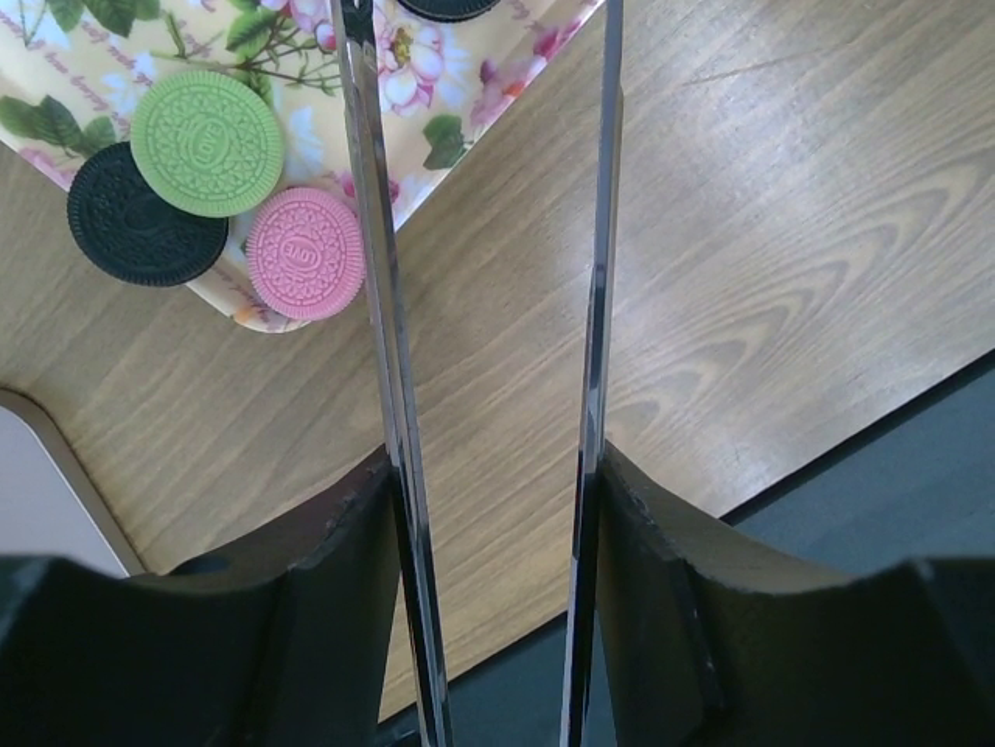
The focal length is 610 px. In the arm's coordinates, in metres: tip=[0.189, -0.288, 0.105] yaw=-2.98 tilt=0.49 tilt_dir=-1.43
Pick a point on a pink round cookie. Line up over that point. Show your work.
Pink round cookie: at (305, 241)
Spot straight below the gripper: (495, 330)
Gap right in the image ≈ -0.064 m
Gap up in the image ≈ 0.038 m
Image right, in the arm's axes = (cos(yaw), sin(yaw)) = (cos(-2.98), sin(-2.98)) = (-0.987, -0.161)
Image up, in the arm's axes = (-sin(yaw), cos(yaw)) = (0.161, -0.987)
Move = gap right × image right + gap up × image up = -0.064 × (-0.987, -0.161) + 0.038 × (0.161, -0.987) = (0.069, -0.027) m
Target = tip + move = (0.189, -0.288) + (0.069, -0.027) = (0.258, -0.315) m
Distance to move = √(0.069² + (-0.027)²) = 0.074 m
Already lined up (within 0.02 m)? 0.074 ≥ 0.02, so no
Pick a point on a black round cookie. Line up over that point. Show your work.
Black round cookie: at (129, 232)
Spot straight below the gripper: (495, 330)
Gap right in the image ≈ -0.118 m
Gap up in the image ≈ 0.043 m
Image right, in the arm's axes = (cos(yaw), sin(yaw)) = (cos(-2.98), sin(-2.98)) = (-0.987, -0.161)
Image up, in the arm's axes = (-sin(yaw), cos(yaw)) = (0.161, -0.987)
Move = gap right × image right + gap up × image up = -0.118 × (-0.987, -0.161) + 0.043 × (0.161, -0.987) = (0.123, -0.023) m
Target = tip + move = (0.189, -0.288) + (0.123, -0.023) = (0.312, -0.311) m
Distance to move = √(0.123² + (-0.023)²) = 0.125 m
Already lined up (within 0.02 m)? 0.125 ≥ 0.02, so no
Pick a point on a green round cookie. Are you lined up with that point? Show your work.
Green round cookie: at (205, 136)
Spot straight below the gripper: (495, 330)
Gap right in the image ≈ -0.091 m
Gap up in the image ≈ 0.072 m
Image right, in the arm's axes = (cos(yaw), sin(yaw)) = (cos(-2.98), sin(-2.98)) = (-0.987, -0.161)
Image up, in the arm's axes = (-sin(yaw), cos(yaw)) = (0.161, -0.987)
Move = gap right × image right + gap up × image up = -0.091 × (-0.987, -0.161) + 0.072 × (0.161, -0.987) = (0.101, -0.056) m
Target = tip + move = (0.189, -0.288) + (0.101, -0.056) = (0.290, -0.344) m
Distance to move = √(0.101² + (-0.056)²) = 0.115 m
Lined up (within 0.02 m)? 0.115 ≥ 0.02, so no
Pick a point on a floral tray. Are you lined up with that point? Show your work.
Floral tray: at (81, 61)
Spot straight below the gripper: (495, 330)
Gap right in the image ≈ -0.133 m
Gap up in the image ≈ 0.095 m
Image right, in the arm's axes = (cos(yaw), sin(yaw)) = (cos(-2.98), sin(-2.98)) = (-0.987, -0.161)
Image up, in the arm's axes = (-sin(yaw), cos(yaw)) = (0.161, -0.987)
Move = gap right × image right + gap up × image up = -0.133 × (-0.987, -0.161) + 0.095 × (0.161, -0.987) = (0.147, -0.072) m
Target = tip + move = (0.189, -0.288) + (0.147, -0.072) = (0.336, -0.360) m
Distance to move = √(0.147² + (-0.072)²) = 0.164 m
Lined up (within 0.02 m)? 0.164 ≥ 0.02, so no
